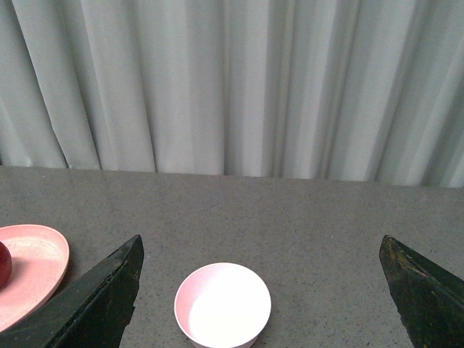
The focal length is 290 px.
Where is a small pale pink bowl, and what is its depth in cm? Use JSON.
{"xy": [222, 300], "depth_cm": 41.4}
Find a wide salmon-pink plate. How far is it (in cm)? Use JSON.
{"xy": [39, 249], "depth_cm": 49.3}
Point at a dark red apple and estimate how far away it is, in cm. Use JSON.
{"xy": [5, 257], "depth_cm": 42.5}
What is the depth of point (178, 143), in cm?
69.9
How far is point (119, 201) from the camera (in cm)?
62.5
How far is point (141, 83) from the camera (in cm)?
63.3
